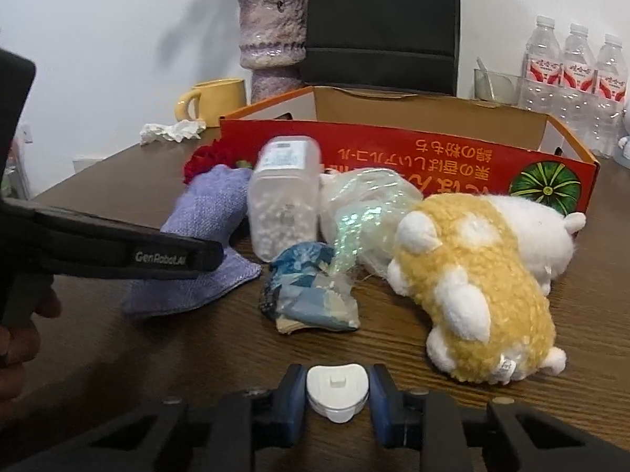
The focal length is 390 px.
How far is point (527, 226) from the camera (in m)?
0.188
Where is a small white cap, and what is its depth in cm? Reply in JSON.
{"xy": [337, 390], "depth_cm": 14.9}
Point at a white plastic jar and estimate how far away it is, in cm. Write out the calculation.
Position in the image: (285, 179)
Edge pixels: (247, 198), (318, 198)
Apparent span = 318 − 247 = 71 px
True span ≈ 4.4 cm
Depth = focal length × true span ÷ apparent span = 390 × 4.4 ÷ 71 = 24.2 cm
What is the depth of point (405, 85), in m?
0.564
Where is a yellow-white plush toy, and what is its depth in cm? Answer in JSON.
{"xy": [457, 262], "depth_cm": 16.8}
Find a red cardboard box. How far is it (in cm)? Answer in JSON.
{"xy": [445, 144], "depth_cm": 27.6}
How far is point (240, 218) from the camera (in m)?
0.266
